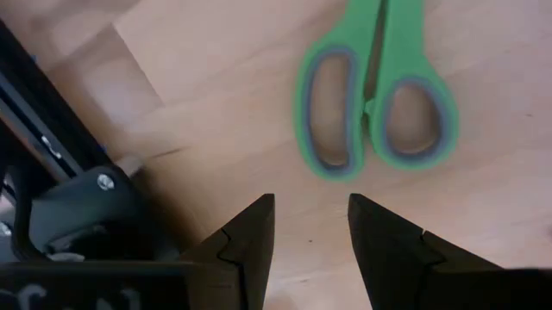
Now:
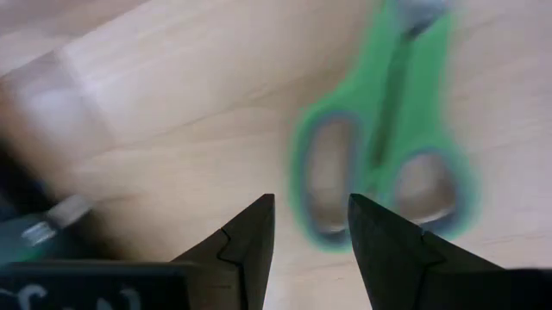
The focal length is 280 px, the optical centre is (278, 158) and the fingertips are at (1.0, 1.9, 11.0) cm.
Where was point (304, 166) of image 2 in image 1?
[309, 105]
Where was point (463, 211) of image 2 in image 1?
[445, 140]
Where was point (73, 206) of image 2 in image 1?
[128, 164]
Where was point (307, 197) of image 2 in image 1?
[311, 133]
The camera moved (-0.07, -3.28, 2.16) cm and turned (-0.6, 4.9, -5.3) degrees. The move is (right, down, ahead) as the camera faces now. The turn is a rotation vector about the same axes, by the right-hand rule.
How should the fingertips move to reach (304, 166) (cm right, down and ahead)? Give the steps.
Match in image 1: (309, 105)
Lens distortion: small
Without the rotation = (309, 105) rotated by (0.6, -4.9, 5.3) degrees = (290, 104)
Parallax in y = 104 - 166 = -62 px
Pixels from centre = 104 - 158 = -54 px
Depth = (focal length * move down - pixels from centre * move ahead) / parallax = (280 * (-3.28) - (-54) * 2.16) / (-62) = (-918.4 - (-116.64)) / (-62) = -801.76 / (-62) = 12.9 cm
Right of the camera = (x - centre x) * depth / focal length = (304 - 278) * 12.9 / 280 = 1.2 cm
Down from the camera = (y - centre y) * depth / focal length = (166 - 158) * 12.9 / 280 = 0.4 cm
From the fingertips = (right, down, depth) - fingertips = (1.2, 0.4, 12.9) - (1.0, 1.9, 11.0) = (0.2, -1.5, 1.9) cm
If I closed now, would that point be between the fingertips? no
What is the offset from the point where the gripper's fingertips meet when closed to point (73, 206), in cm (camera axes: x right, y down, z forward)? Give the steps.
Match in image 1: (128, 164)
Lens distortion: small
Without the rotation = (128, 164) rotated by (0.6, -4.9, 5.3) degrees = (96, 146)
Parallax in y = 146 - 206 = -60 px
Pixels from centre = 146 - 158 = -12 px
Depth = (focal length * move down - pixels from centre * move ahead) / parallax = (280 * (-3.28) - (-12) * 2.16) / (-60) = (-918.4 - (-25.92)) / (-60) = -892.48 / (-60) = 14.9 cm
Right of the camera = (x - centre x) * depth / focal length = (73 - 278) * 14.9 / 280 = -10.9 cm
Down from the camera = (y - centre y) * depth / focal length = (206 - 158) * 14.9 / 280 = 2.6 cm
From the fingertips = (right, down, depth) - fingertips = (-10.9, 2.6, 14.9) - (1.0, 1.9, 11.0) = (-11.9, 0.7, 3.9) cm
If I closed now, would that point be between the fingertips? no
